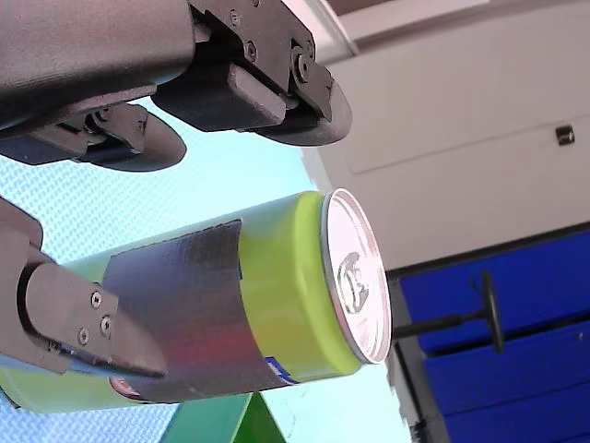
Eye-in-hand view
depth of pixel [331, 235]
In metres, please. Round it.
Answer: Approximately 0.17 metres.
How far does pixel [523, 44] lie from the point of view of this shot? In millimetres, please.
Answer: 2039 millimetres.
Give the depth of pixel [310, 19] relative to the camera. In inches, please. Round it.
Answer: About 95 inches from the camera.
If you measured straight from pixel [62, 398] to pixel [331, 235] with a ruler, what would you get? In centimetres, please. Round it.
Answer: Straight line: 11 centimetres.
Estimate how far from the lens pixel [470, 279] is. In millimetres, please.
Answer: 2575 millimetres from the camera.
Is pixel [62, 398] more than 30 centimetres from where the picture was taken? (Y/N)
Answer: N
